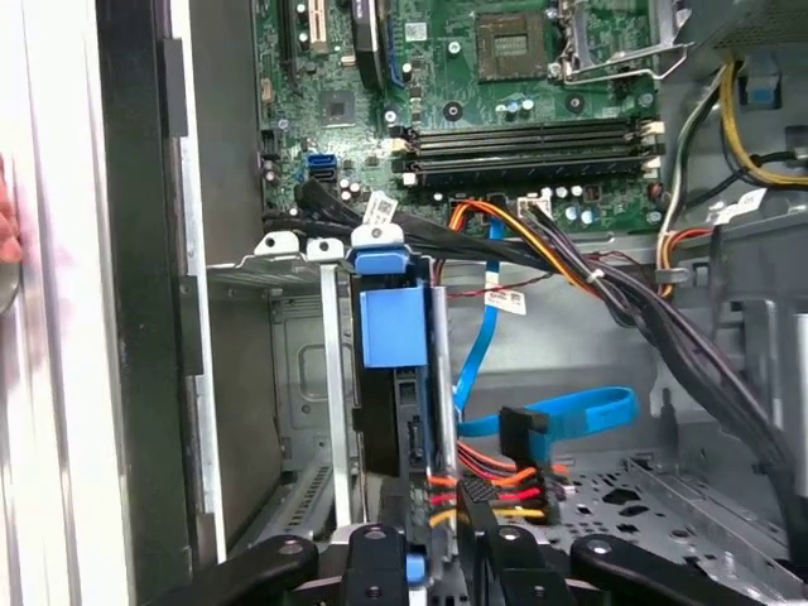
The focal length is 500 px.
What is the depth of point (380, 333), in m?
0.169
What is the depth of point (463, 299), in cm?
32.7
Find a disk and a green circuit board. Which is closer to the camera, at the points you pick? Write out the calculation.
Disk: at (393, 366), depth ≈ 17.3 cm
Green circuit board: at (453, 86), depth ≈ 31.0 cm
Depths: 17.3 < 31.0
Closer to the camera: disk
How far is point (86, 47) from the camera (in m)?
0.332
